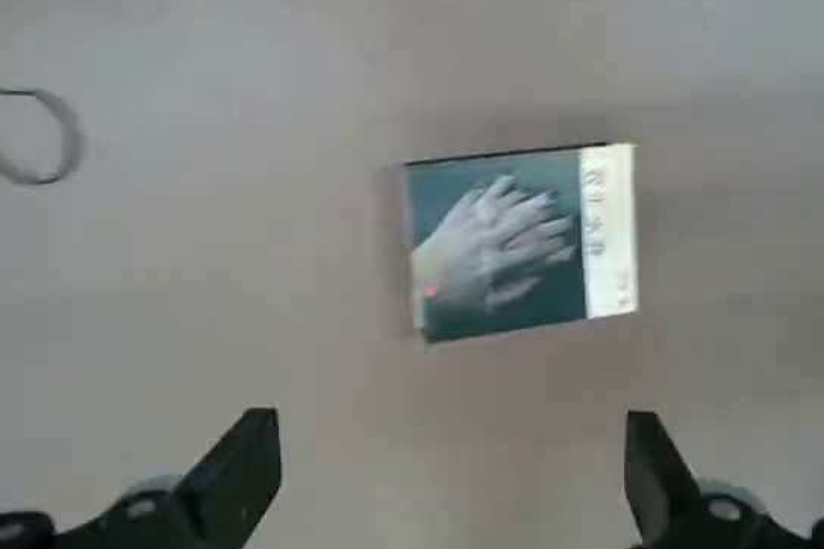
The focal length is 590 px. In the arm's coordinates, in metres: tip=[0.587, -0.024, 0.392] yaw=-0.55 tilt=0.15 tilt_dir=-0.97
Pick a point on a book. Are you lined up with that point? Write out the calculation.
Book: at (523, 235)
Going straight down, the gripper lands at: (425, 208)
Offset right in the picture ≈ 0.088 m
Offset up in the picture ≈ -0.029 m
Picture right, in the arm's axes = (cos(yaw), sin(yaw)) = (cos(-0.55), sin(-0.55)) = (0.853, -0.523)
Picture up, in the arm's axes = (-sin(yaw), cos(yaw)) = (0.523, 0.853)
Move = offset right · picture right + offset up · picture up = 0.088 · (0.853, -0.523) + (-0.029) · (0.523, 0.853) = (0.060, -0.071) m
New position = tip + move = (0.587, -0.024) + (0.060, -0.071) = (0.647, -0.095) m
Distance to move = √(0.060² + (-0.071)²) = 0.093 m
Lined up (within 0.02 m)? 0.093 ≥ 0.02, so no
